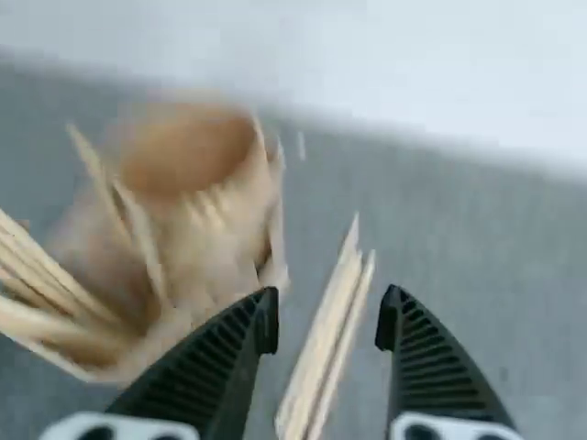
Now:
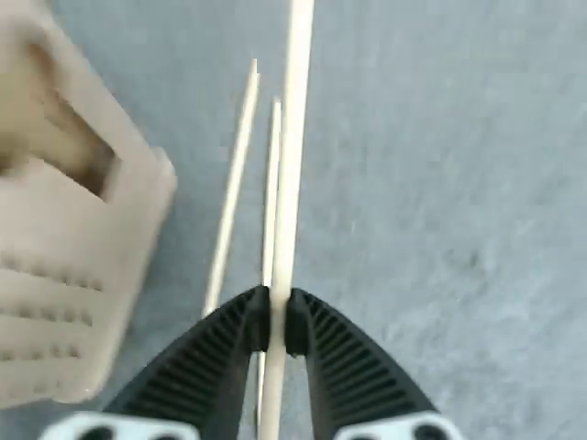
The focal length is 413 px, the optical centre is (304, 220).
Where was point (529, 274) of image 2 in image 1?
[548, 399]
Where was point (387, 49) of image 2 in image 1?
[452, 211]
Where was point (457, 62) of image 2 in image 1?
[503, 229]
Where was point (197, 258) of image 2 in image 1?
[296, 334]
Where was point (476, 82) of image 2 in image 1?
[516, 246]
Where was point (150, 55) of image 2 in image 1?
[286, 186]
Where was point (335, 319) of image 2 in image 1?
on the gripper
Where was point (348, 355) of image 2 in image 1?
on the gripper
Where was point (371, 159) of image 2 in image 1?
[433, 287]
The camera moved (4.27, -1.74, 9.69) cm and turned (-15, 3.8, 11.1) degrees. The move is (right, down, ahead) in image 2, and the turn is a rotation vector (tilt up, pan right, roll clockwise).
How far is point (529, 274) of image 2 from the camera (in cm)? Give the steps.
Same point in image 1: (548, 399)
Lens distortion: small
With the camera's turn undone = (548, 399) rotated by (15, -3.8, -11.1) degrees = (517, 236)
Parallax in y = 236 - 274 = -38 px
Pixels from centre = 236 - 220 = 16 px
Depth = (focal length × move down - pixels from centre × move ahead) / parallax = (413 × (-1.74) - 16 × 9.69) / (-38) = (-718.62 - 155.04) / (-38) = -873.66 / (-38) = 23.0 cm
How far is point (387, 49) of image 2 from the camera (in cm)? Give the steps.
Same point in image 1: (452, 211)
Lens distortion: small
With the camera's turn undone = (452, 211) rotated by (15, -3.8, -11.1) degrees = (413, 75)
Parallax in x = 413 - 387 = 26 px
Pixels from centre = 413 - 304 = 109 px
Depth = (focal length × move right - pixels from centre × move ahead) / parallax = (413 × 4.27 - 109 × 9.69) / 26 = (1763.51 - 1056.21) / 26 = 707.3 / 26 = 27.2 cm
